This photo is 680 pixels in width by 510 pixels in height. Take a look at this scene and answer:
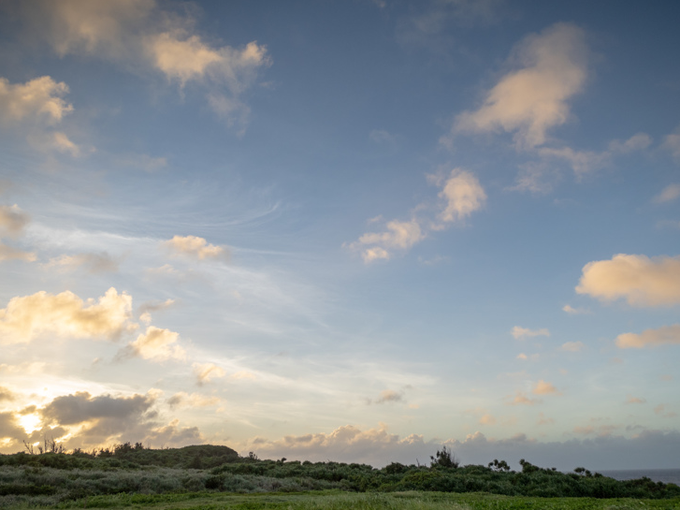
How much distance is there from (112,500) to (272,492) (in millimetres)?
8326

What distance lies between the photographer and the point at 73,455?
146ft

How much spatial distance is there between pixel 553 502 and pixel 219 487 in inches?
787

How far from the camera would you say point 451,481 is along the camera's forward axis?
90.7 ft

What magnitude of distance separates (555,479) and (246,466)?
2573 centimetres

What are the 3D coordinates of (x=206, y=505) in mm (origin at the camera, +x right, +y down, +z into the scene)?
(-5292, 10244, 18858)

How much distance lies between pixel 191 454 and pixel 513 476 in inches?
1920

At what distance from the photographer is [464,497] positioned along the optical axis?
63.1 ft

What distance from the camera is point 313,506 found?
1457 cm

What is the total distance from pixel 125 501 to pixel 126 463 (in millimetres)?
22616

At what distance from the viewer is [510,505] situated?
587 inches

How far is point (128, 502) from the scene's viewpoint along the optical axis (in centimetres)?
2136

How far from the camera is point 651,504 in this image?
44.8ft

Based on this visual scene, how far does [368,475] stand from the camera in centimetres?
3529

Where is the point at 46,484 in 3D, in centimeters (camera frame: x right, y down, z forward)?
(-1481, 1189, 2475)

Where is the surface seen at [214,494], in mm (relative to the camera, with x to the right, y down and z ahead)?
(-6314, 12481, 24030)

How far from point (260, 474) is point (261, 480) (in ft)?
19.2

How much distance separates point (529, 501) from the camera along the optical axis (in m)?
16.7
